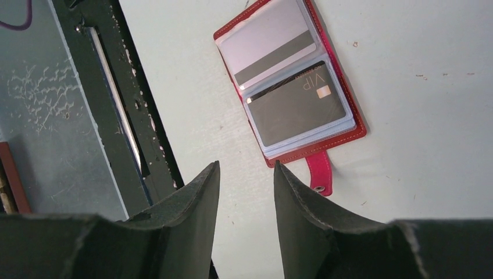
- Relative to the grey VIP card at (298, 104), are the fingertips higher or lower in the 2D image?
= lower
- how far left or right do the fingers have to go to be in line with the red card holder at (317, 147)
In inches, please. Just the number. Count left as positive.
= -2.6
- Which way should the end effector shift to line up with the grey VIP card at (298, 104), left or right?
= right
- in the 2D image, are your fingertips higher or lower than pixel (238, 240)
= higher
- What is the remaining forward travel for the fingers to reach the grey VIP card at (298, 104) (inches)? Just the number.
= 3.7
